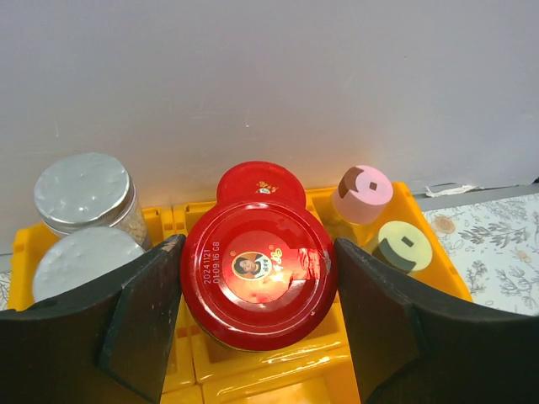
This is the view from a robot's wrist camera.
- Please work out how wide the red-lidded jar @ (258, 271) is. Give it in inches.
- 2.4 inches.
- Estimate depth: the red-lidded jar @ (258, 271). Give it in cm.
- 13.0 centimeters.
